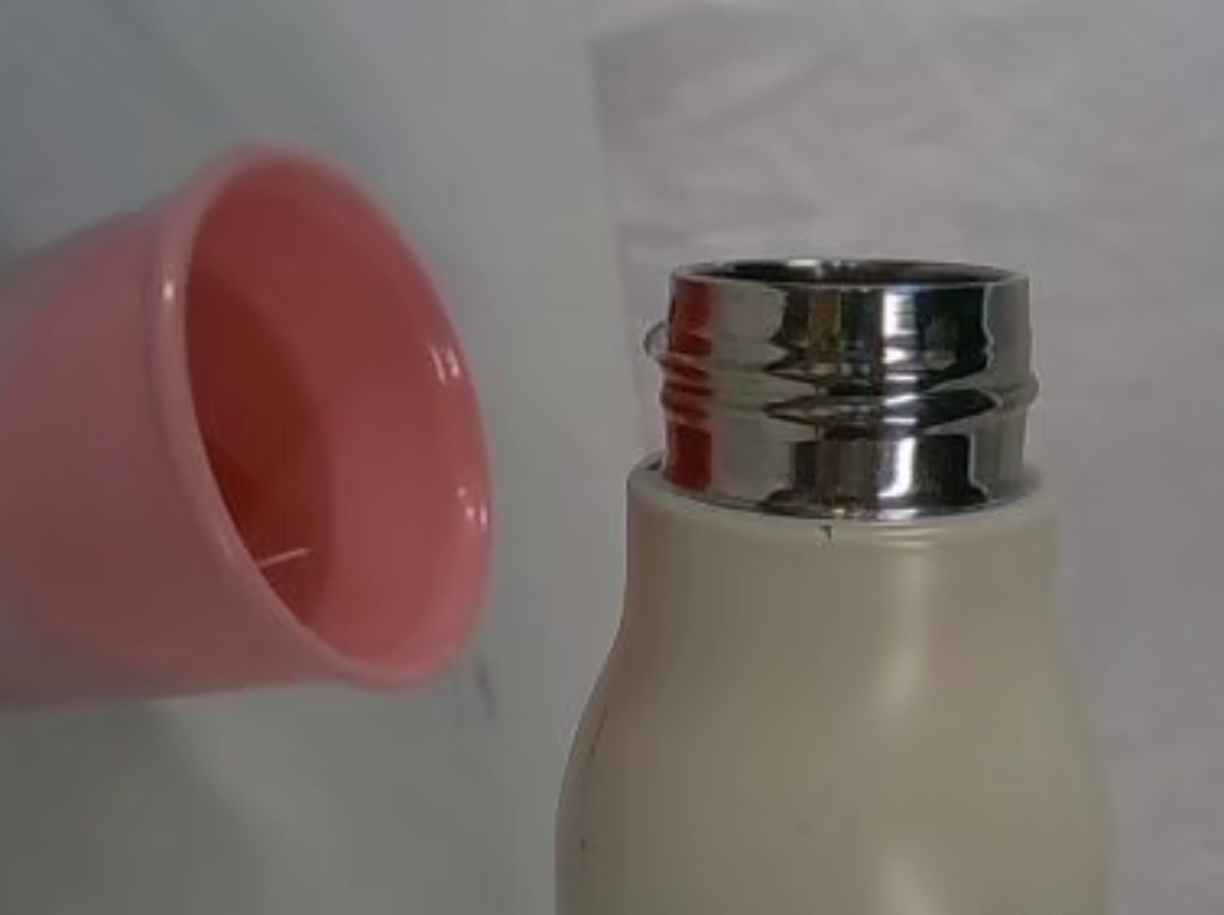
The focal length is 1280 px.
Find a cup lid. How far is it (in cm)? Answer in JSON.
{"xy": [212, 494], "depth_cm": 13.0}
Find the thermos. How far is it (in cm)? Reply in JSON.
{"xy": [832, 871], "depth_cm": 13.1}
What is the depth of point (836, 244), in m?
0.58
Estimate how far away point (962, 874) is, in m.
0.13
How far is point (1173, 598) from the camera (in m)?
0.53
